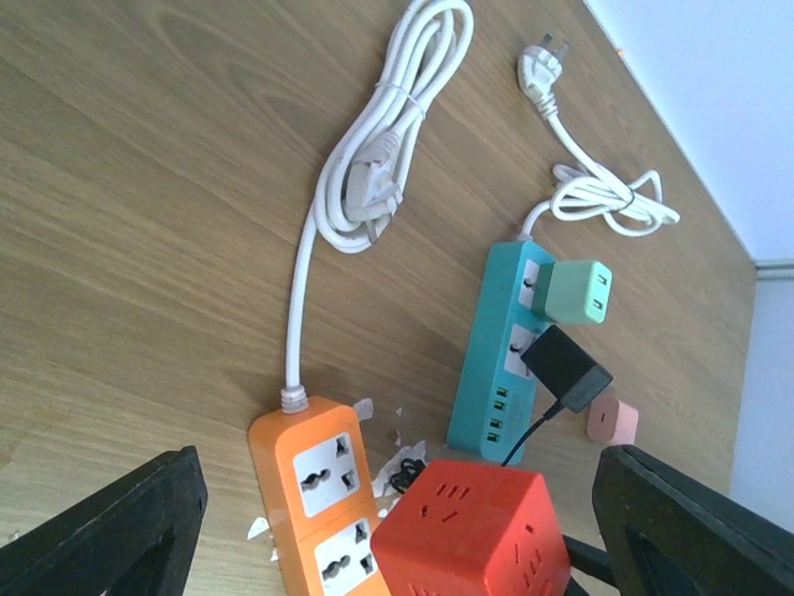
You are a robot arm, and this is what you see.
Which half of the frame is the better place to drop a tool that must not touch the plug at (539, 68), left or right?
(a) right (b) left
b
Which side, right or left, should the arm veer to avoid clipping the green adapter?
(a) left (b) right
a
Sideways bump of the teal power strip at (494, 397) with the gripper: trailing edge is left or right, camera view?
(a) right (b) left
b
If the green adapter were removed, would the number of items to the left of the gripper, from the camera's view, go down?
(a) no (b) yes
a
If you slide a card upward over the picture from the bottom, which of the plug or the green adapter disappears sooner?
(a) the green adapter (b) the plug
a
